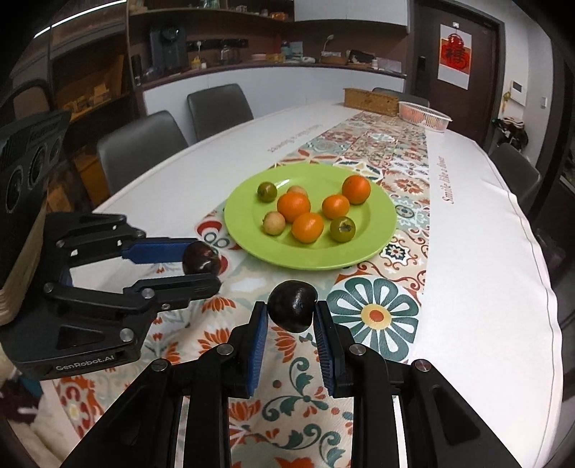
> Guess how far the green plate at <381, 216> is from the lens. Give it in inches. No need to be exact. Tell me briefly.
About 10 in from the camera.
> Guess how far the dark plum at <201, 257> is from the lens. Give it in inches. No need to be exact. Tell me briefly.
About 5 in from the camera.
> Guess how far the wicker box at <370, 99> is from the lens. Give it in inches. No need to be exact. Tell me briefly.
About 32 in from the camera.
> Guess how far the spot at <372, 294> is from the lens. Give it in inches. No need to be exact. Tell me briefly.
About 8 in from the camera.
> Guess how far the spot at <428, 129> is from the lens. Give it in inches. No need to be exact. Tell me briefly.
About 28 in from the camera.
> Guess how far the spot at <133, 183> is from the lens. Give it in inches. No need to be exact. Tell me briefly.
About 16 in from the camera.
